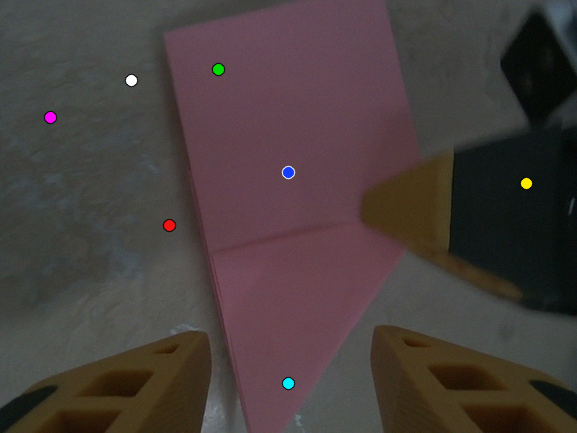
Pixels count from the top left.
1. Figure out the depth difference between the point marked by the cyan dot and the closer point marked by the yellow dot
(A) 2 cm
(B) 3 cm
(B)
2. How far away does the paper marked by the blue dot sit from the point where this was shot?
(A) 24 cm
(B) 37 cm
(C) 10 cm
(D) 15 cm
(D)
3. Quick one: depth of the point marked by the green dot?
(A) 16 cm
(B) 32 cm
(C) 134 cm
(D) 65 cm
(A)
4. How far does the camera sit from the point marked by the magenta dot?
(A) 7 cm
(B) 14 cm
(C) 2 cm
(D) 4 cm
(B)
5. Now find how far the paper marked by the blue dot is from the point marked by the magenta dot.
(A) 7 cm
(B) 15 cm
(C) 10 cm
(C)
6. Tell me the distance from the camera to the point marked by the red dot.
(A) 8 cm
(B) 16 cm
(B)
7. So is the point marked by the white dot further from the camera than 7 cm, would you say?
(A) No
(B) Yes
(B)
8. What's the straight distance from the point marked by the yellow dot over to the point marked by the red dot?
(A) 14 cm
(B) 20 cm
(A)
